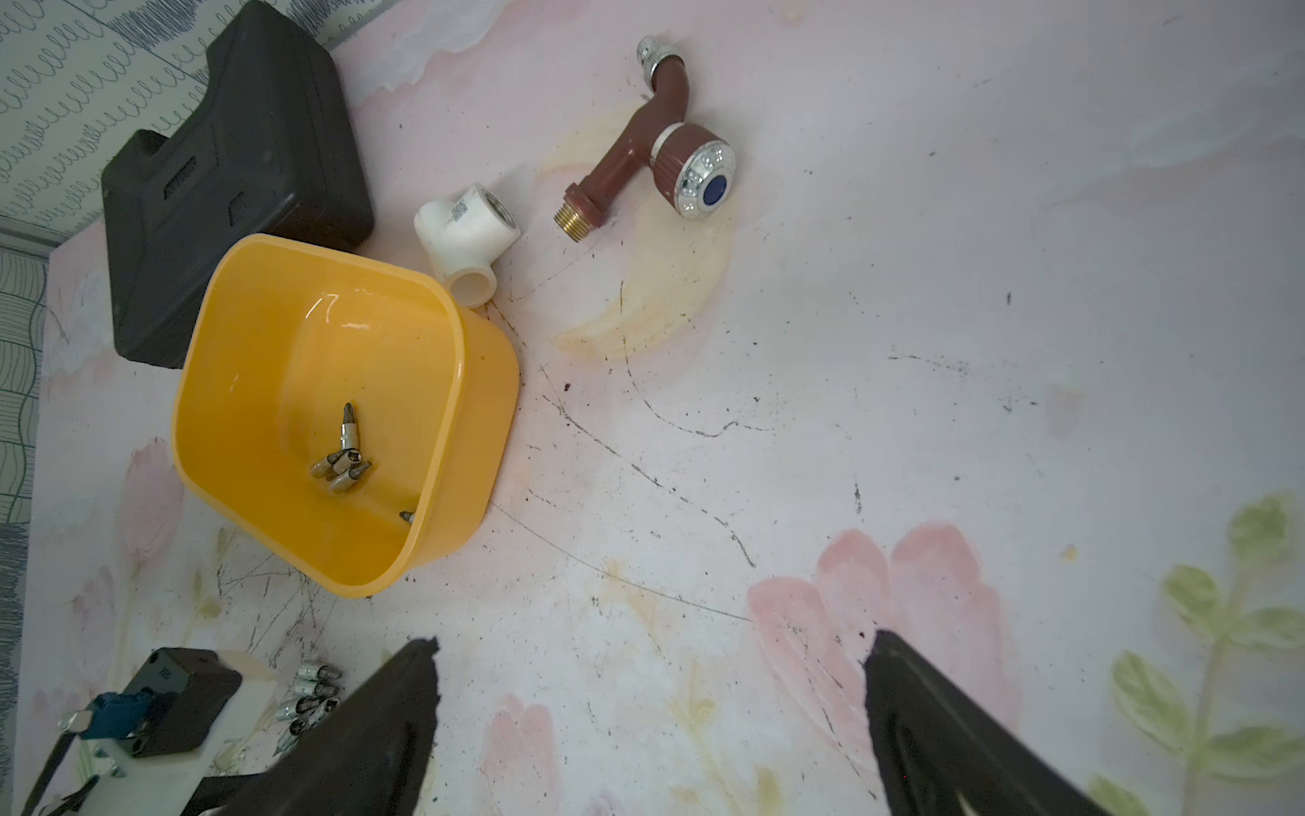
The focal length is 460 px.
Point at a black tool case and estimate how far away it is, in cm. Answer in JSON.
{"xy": [255, 168], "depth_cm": 31.4}
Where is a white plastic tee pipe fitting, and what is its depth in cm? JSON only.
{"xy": [469, 230], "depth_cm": 27.5}
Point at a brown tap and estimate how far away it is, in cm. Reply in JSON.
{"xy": [686, 154], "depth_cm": 22.3}
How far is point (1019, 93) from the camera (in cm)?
20.7
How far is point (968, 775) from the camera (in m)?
0.067
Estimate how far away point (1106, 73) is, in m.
0.196
